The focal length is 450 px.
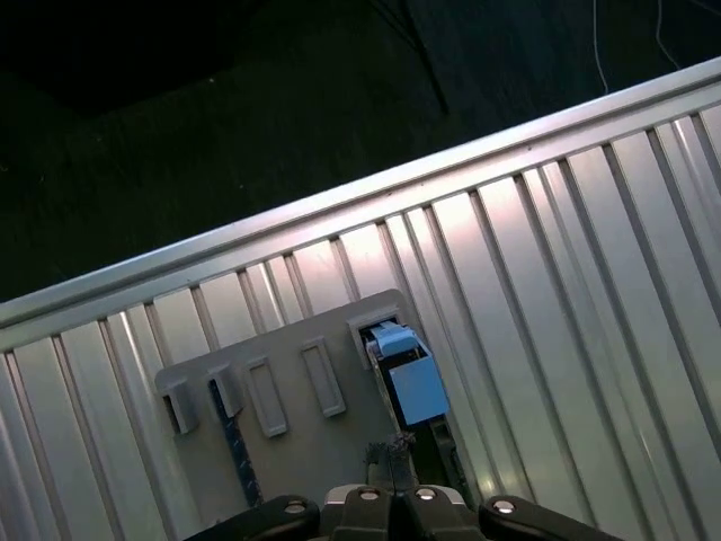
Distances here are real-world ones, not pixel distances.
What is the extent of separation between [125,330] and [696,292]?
0.464m

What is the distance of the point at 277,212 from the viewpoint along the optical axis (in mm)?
361

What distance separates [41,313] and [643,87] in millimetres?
532

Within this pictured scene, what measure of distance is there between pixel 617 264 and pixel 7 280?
4.565ft

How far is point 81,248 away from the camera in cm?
115.9

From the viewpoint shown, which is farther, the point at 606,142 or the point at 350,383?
the point at 606,142

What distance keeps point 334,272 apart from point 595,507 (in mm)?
282

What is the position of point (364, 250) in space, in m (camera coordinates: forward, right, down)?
(0.361, 0.003, -0.020)

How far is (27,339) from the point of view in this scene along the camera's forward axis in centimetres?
35.4

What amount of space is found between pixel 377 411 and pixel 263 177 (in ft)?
3.092

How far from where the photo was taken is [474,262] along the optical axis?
0.361 meters

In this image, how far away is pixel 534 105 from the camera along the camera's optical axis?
120.0cm

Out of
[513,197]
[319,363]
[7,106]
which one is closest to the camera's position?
[319,363]

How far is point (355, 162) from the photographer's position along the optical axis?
3.855 feet

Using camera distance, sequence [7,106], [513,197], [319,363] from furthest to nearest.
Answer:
1. [7,106]
2. [513,197]
3. [319,363]

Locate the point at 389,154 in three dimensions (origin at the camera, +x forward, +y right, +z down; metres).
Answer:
(1.178, 0.075, -0.318)

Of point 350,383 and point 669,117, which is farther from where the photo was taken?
point 669,117

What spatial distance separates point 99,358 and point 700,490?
492mm

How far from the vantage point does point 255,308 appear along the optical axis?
35.9 centimetres

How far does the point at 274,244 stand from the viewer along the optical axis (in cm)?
36.1

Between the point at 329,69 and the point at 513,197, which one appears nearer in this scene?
the point at 513,197

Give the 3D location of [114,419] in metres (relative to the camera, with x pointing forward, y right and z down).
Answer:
(0.350, -0.196, 0.114)

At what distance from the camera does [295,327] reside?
349mm
